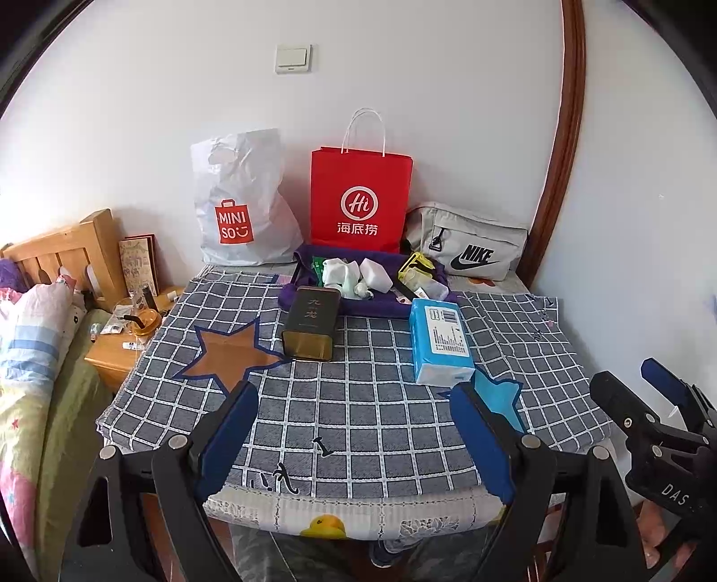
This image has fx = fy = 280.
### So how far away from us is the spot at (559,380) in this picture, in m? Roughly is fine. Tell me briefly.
Along the camera's viewing axis, the spot at (559,380) is 0.43 metres out.

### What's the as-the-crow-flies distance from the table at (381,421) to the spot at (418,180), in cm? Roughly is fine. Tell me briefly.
From the table at (381,421) to the spot at (418,180) it is 62 centimetres.

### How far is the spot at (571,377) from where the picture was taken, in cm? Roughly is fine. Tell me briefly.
Measured from the camera, the spot at (571,377) is 44 centimetres away.

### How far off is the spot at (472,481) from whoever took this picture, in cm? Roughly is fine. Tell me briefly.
In this image, the depth of the spot at (472,481) is roughly 29 centimetres.

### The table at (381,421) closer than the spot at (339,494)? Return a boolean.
false

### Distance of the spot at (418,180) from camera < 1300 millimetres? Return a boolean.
true

